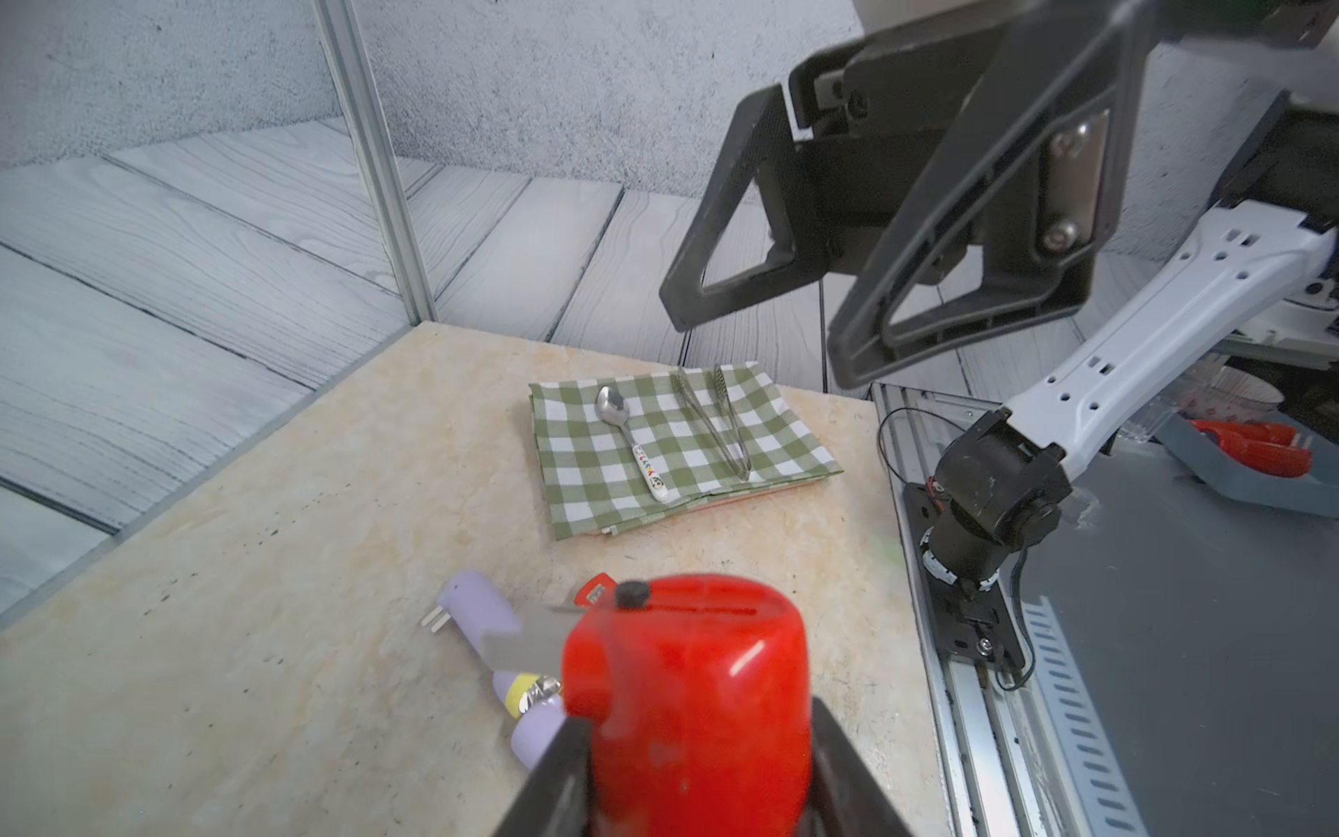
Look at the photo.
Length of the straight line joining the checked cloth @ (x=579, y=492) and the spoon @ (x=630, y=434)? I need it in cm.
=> Approximately 9.4 centimeters.
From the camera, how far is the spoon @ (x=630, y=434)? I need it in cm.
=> About 52.5 centimeters from the camera.
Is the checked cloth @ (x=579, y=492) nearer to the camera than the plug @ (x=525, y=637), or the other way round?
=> That would be the plug.
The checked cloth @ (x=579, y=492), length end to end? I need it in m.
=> around 0.311 meters
